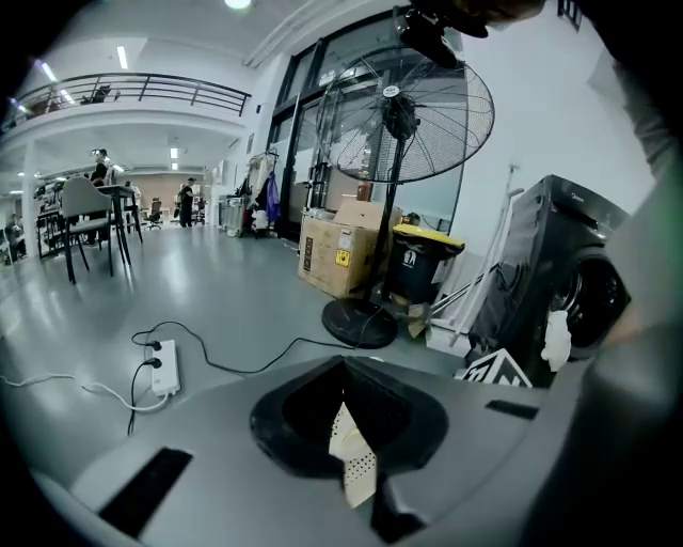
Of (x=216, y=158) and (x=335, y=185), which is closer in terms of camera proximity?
(x=335, y=185)

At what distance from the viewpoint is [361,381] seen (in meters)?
0.087

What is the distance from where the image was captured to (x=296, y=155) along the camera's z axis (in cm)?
240.5

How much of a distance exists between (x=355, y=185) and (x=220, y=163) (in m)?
4.345

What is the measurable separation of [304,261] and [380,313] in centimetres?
67.3

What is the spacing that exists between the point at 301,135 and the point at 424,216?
2553mm

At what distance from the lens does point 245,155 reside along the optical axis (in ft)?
10.034

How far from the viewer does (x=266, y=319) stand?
73.7 cm

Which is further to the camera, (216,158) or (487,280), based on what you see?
(216,158)

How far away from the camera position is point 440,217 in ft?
4.413

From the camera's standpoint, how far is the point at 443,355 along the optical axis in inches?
27.04

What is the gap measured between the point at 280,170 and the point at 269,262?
2.143 m

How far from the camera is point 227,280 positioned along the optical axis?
3.394ft

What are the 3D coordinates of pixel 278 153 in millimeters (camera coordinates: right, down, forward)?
(-1238, -2447, 2683)

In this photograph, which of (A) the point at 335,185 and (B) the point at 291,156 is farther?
(B) the point at 291,156

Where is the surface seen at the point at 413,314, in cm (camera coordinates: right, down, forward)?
(41.5, 22.5, 84.3)

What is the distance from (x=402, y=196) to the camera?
1.533 m

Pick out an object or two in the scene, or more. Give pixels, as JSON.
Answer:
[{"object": "basket", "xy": [358, 467]}]
